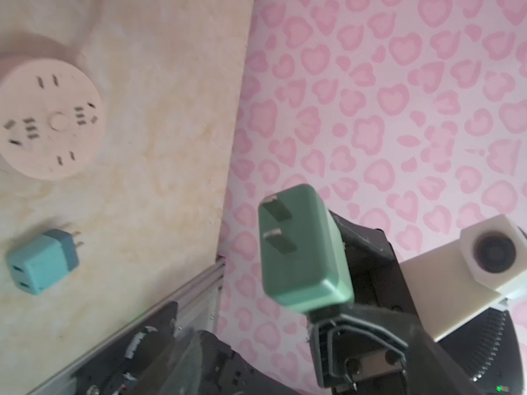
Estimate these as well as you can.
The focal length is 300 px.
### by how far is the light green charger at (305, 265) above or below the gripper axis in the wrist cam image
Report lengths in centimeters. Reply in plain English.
A correction of 1.2 cm up.

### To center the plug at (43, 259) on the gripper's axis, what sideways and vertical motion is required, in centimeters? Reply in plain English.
The gripper should go 23.9 cm to the left and 10.5 cm down.

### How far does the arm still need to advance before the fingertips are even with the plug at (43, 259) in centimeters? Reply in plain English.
Roughly 16.0 cm.

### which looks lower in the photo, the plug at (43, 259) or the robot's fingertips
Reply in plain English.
The robot's fingertips are lower in the photo.

